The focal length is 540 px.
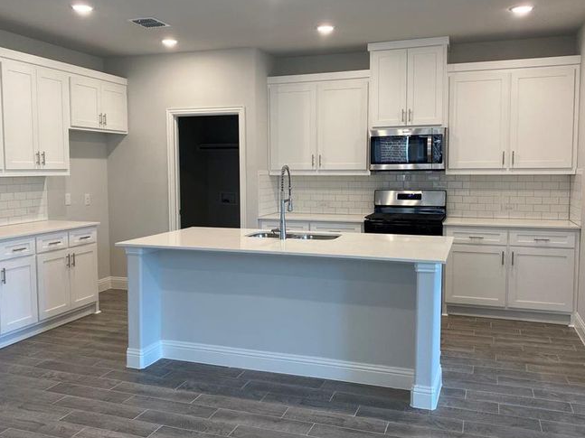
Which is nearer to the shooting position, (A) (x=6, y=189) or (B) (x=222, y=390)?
(B) (x=222, y=390)

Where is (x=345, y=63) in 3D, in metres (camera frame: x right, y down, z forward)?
(0.60, -1.75, 6.06)

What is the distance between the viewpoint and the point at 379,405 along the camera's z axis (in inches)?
129

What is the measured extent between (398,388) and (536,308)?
2219mm

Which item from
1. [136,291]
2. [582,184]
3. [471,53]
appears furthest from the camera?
[471,53]

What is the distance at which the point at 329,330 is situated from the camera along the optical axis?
3.68m

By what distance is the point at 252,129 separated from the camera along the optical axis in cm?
576

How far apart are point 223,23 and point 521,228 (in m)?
3.28

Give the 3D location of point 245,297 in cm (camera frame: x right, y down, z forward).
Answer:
(-34, 56, 388)

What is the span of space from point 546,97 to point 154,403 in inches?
172

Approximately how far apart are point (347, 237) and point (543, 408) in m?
1.67

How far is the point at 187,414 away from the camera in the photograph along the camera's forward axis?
3.18 metres

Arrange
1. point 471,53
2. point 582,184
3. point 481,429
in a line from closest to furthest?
point 481,429 < point 582,184 < point 471,53

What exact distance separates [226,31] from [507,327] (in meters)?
3.77

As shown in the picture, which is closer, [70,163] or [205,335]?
[205,335]

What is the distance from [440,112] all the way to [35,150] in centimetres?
384

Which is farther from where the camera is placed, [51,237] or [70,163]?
[70,163]

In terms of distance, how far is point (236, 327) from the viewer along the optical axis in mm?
3921

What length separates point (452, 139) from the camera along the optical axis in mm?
5421

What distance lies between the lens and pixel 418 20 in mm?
4699

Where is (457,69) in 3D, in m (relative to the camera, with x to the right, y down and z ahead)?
(1.63, -1.48, 5.33)

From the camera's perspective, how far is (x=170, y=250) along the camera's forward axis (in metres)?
4.01

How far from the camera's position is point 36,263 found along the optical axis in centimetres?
462
